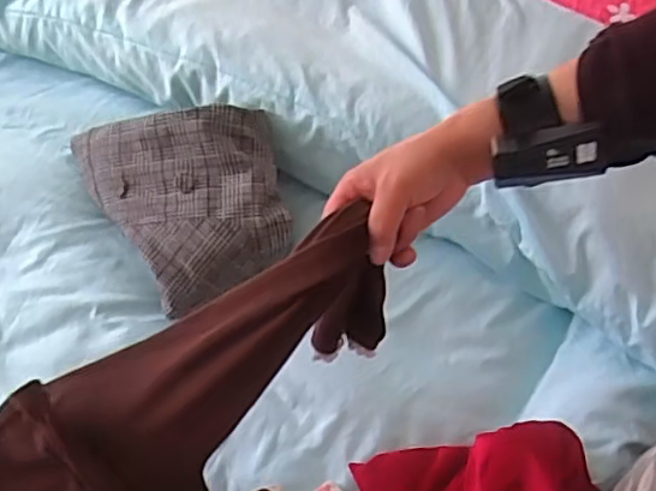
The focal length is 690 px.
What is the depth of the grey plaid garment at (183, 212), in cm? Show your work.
Endpoints: (114, 122), (214, 299)
Actual size ~ 23.6 cm
Apparent size = sqrt((214 - 114)**2 + (299 - 122)**2) = 203 px
Distance = focal length * actual size / apparent size = 690 * 23.6 / 203 = 80.2 cm
